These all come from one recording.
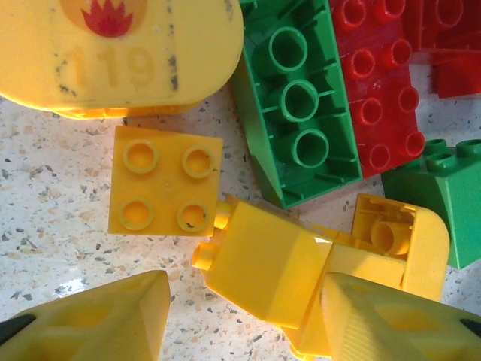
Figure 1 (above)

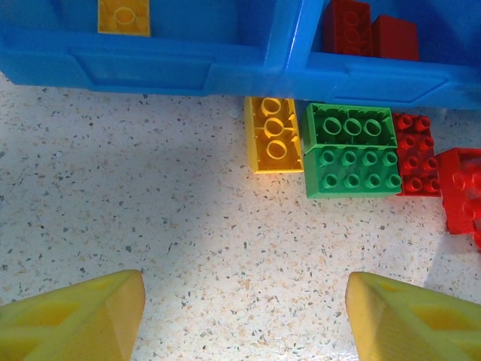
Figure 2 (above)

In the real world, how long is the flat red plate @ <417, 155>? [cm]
6.2
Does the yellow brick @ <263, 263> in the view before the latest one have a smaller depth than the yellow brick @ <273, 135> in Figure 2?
yes
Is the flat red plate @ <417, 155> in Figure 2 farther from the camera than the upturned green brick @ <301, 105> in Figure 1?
yes
